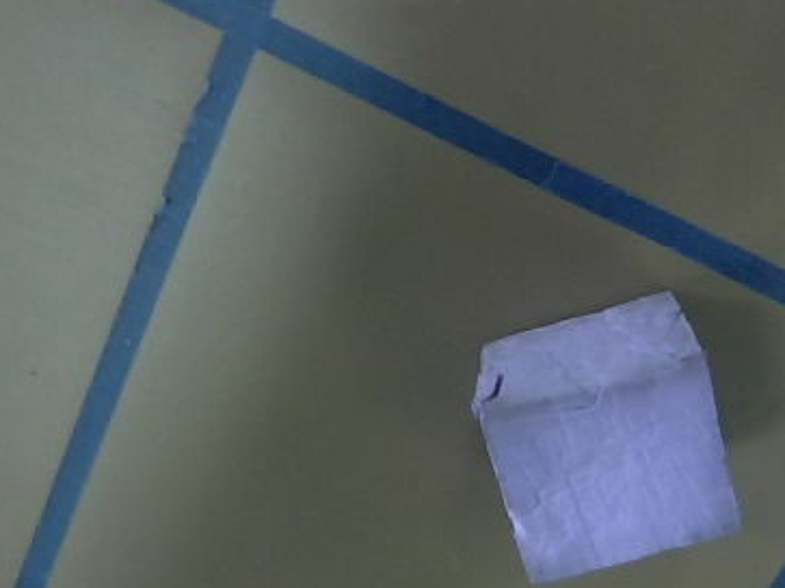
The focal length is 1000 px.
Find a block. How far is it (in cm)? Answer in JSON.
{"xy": [593, 405], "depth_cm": 26.5}
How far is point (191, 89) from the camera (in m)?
0.291
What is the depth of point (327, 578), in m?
0.350
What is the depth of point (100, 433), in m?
0.329
